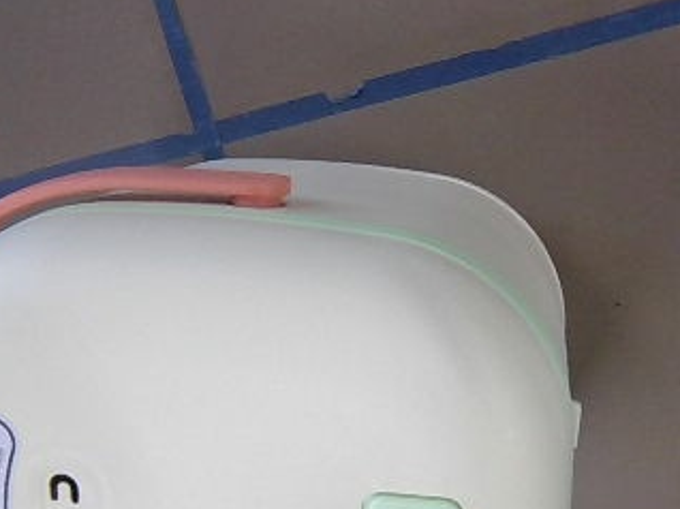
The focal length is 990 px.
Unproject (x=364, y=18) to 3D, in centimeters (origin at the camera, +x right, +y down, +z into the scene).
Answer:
(1.0, -9.3, 40.6)

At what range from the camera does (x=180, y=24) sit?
424 mm

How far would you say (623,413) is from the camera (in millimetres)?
417

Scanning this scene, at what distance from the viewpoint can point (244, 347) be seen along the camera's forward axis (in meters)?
0.247

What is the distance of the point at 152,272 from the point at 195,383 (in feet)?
0.098

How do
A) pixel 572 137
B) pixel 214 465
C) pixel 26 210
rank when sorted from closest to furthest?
pixel 214 465 → pixel 26 210 → pixel 572 137

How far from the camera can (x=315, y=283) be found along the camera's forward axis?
0.246 m

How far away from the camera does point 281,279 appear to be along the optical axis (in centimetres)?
24.8

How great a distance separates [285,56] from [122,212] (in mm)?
164

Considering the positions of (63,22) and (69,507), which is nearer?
(69,507)

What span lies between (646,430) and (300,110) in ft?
0.657

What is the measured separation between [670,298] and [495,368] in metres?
0.187

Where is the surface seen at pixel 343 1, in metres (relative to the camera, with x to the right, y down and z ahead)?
(0.002, -0.099, 0.406)

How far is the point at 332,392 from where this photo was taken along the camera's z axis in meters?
0.243

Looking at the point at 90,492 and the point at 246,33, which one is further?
the point at 246,33

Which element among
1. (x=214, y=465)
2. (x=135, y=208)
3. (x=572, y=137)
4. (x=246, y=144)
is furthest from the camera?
(x=246, y=144)

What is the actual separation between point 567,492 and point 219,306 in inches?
4.05

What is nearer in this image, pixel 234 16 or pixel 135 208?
pixel 135 208

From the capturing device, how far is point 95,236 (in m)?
0.264

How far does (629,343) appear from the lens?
410mm

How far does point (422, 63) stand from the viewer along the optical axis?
40.4cm

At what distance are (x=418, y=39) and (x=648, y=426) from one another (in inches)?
7.43

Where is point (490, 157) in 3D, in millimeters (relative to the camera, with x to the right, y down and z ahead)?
(61, -39, 406)
